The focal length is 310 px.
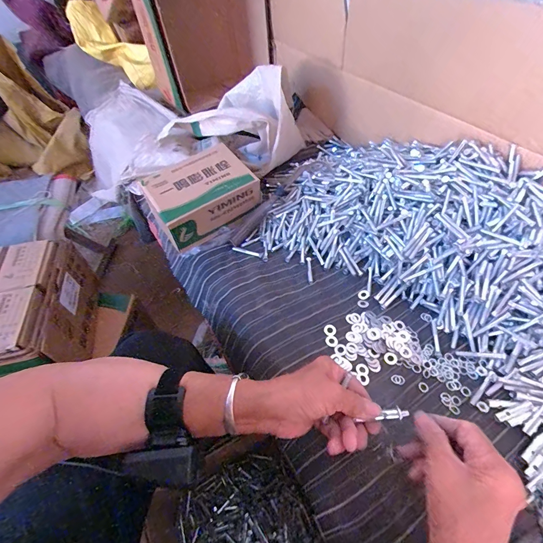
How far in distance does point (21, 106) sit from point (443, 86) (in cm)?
150.7

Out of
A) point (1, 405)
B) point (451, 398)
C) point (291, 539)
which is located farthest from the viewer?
point (291, 539)

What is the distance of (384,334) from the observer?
1.441ft

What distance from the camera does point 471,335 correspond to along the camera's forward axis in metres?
0.44

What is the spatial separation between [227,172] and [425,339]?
42.1cm

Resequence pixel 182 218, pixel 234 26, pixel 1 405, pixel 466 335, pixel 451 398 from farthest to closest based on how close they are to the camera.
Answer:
pixel 234 26, pixel 182 218, pixel 466 335, pixel 451 398, pixel 1 405

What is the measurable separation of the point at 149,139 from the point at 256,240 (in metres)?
0.36

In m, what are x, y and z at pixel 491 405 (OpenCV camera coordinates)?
(0.272, 0.166, 0.380)

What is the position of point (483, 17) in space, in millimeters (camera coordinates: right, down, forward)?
(317, -378, 459)

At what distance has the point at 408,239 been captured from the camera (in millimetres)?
486

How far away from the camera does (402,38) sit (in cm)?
57.2

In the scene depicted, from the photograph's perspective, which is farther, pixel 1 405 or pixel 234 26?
pixel 234 26

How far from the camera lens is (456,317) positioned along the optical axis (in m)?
0.45

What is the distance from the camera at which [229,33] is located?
1.03 m

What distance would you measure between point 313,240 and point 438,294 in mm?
219

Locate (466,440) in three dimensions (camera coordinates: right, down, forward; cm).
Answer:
(17.5, 15.2, 27.7)

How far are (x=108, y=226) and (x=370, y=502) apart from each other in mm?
1249

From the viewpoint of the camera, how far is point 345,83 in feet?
2.40

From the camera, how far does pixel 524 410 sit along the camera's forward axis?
14.62 inches

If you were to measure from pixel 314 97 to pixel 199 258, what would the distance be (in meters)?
0.57

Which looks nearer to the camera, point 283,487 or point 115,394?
point 115,394

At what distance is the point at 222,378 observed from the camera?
31.1cm

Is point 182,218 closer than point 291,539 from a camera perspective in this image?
Yes
